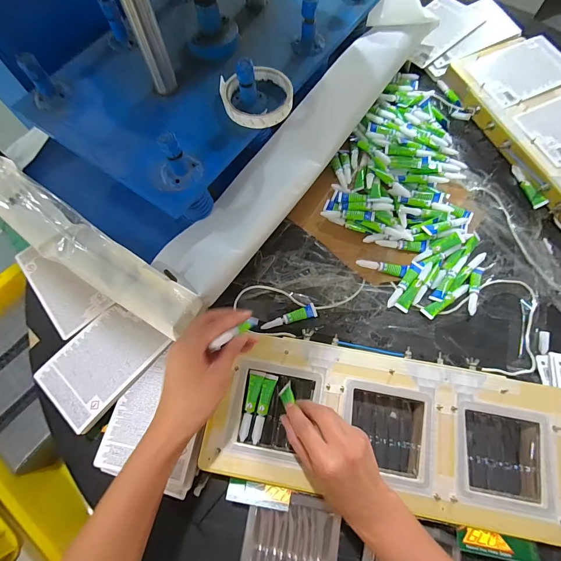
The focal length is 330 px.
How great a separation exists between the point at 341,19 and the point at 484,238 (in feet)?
1.290

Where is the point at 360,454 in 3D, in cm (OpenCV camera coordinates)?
(7.6, 16.5, 30.9)

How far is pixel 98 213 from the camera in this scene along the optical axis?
444mm

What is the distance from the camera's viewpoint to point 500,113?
0.554m

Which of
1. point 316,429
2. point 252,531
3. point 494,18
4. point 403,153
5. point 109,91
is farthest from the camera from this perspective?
point 494,18

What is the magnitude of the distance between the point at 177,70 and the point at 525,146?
55.0cm

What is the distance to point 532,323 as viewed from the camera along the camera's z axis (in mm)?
464

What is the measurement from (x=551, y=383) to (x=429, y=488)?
223mm

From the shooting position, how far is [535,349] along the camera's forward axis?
45.7 centimetres

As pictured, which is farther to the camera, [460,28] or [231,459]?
[460,28]

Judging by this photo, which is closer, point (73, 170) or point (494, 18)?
point (73, 170)

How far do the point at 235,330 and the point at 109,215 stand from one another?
24.9cm

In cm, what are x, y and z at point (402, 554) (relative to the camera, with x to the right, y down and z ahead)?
(11.1, 24.9, 29.8)

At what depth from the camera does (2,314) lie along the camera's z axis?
711 mm

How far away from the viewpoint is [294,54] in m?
0.460

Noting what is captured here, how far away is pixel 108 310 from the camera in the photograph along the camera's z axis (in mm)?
480

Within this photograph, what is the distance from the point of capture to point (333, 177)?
54.3 centimetres

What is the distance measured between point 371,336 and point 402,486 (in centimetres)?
18.2

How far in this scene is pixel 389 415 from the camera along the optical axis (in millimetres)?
407

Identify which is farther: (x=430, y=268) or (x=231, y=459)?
(x=430, y=268)

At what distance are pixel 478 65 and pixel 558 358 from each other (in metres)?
0.514

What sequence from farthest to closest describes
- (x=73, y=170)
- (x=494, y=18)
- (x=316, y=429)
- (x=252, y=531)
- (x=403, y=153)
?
(x=494, y=18)
(x=403, y=153)
(x=73, y=170)
(x=252, y=531)
(x=316, y=429)

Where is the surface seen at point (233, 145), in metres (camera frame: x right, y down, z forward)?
(-0.059, -0.169, 0.409)
